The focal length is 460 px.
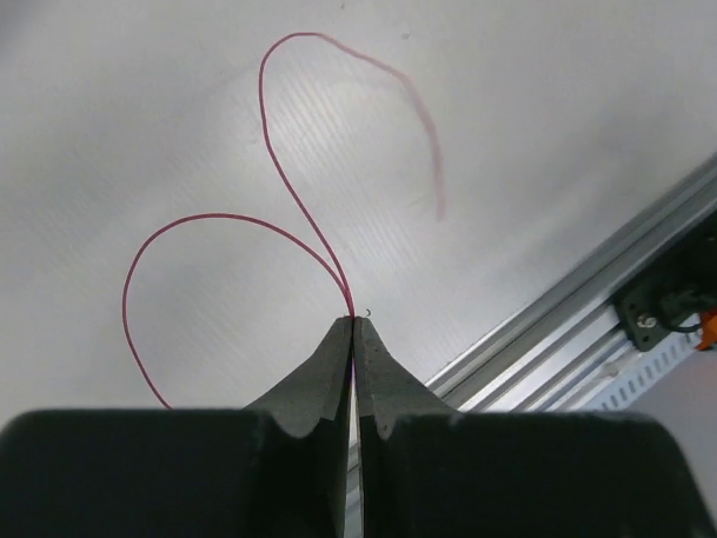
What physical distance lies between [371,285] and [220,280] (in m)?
0.106

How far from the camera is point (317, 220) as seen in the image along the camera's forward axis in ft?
1.029

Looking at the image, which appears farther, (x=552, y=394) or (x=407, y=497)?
(x=552, y=394)

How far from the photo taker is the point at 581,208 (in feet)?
1.221

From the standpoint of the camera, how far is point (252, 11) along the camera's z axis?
0.889 feet

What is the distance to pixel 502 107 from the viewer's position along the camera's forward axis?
331mm

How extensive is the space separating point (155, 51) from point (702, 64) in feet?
1.337

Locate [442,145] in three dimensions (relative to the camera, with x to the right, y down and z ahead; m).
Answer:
(0.059, -0.087, 0.326)

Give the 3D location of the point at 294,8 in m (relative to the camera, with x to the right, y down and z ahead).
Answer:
(-0.038, -0.157, 0.277)

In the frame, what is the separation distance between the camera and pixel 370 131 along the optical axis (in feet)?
1.013

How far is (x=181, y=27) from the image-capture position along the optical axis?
0.862 feet

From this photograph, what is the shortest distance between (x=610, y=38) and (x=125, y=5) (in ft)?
1.078

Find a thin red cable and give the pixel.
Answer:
[265,121]

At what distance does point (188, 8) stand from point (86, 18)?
0.178ft

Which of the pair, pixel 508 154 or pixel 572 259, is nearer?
pixel 508 154

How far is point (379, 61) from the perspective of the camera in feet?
0.981

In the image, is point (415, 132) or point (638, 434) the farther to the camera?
point (415, 132)

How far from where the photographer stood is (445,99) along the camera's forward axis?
318mm
